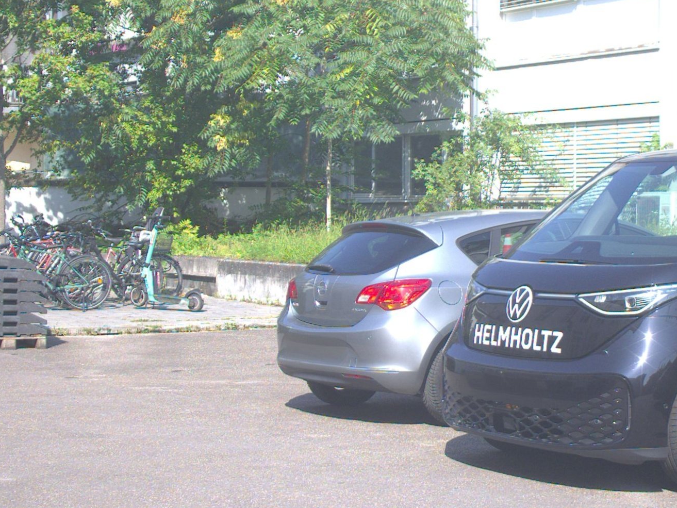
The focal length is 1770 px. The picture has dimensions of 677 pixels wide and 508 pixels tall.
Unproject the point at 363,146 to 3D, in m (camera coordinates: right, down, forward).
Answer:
(0.43, -1.84, 30.52)

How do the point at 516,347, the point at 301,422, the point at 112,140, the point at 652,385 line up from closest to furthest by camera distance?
the point at 652,385 < the point at 516,347 < the point at 301,422 < the point at 112,140

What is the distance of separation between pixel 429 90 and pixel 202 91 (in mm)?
4418

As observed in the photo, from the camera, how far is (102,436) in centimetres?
1161

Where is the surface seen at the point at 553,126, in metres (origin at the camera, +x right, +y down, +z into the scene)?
(3.39, -2.00, 27.89)

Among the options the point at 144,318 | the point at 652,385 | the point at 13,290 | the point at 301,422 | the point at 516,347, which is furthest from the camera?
the point at 144,318

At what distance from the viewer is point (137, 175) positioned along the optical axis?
1169 inches

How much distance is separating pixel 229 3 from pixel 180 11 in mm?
838

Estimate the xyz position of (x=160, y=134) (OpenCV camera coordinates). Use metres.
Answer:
(-2.85, -1.90, 28.23)

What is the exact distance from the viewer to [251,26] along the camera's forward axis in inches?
1052

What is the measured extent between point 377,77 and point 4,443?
1498 cm

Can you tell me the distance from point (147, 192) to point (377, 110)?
5259mm

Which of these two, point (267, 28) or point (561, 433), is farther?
point (267, 28)

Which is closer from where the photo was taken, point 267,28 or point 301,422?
point 301,422

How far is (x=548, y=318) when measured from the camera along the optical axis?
9.71m

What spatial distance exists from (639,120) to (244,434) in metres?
15.5

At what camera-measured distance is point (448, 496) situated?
945cm

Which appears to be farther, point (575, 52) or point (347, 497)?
point (575, 52)

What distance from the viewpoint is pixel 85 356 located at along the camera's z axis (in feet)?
59.1

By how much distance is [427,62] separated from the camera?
25.7 m

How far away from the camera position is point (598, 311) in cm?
947

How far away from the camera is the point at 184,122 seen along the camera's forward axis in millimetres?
27659

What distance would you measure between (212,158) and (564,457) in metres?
19.1
